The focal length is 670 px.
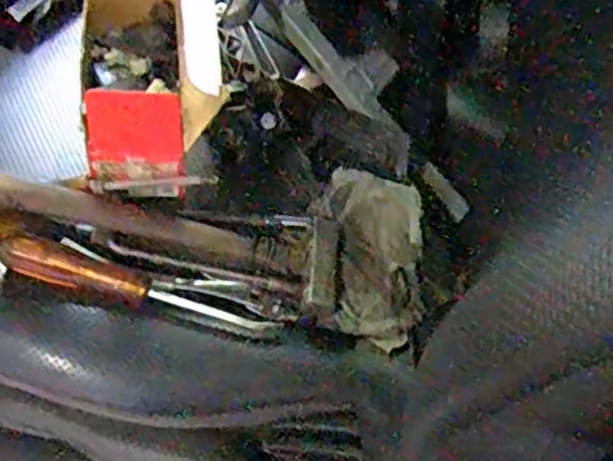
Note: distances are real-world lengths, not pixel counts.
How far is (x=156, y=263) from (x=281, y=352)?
0.388ft

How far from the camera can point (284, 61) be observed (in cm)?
68.0

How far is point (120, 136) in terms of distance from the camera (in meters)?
0.52

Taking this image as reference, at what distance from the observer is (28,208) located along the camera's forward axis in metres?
0.53

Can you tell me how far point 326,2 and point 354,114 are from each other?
0.10 m

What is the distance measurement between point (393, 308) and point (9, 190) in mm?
301

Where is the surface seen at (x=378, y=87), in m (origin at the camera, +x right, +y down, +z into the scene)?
(0.065, -0.126, 0.598)

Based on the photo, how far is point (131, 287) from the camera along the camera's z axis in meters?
0.51

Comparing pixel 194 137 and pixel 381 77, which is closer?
pixel 194 137

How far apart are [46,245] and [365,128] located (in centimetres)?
27.0

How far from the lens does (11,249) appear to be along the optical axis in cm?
51.2

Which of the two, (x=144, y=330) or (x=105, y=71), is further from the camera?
(x=105, y=71)

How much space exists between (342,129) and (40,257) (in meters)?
0.26

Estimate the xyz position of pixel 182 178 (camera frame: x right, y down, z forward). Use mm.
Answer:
(-100, -42, 563)

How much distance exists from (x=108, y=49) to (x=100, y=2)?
0.04 meters

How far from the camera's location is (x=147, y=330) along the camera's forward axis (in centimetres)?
52.7

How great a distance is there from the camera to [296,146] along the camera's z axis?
0.60 m

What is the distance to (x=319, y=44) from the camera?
0.58 meters

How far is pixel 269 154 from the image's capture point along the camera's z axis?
1.958 feet

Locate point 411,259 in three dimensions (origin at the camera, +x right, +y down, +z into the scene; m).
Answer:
(0.087, 0.024, 0.551)

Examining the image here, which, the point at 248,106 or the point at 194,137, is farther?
the point at 248,106
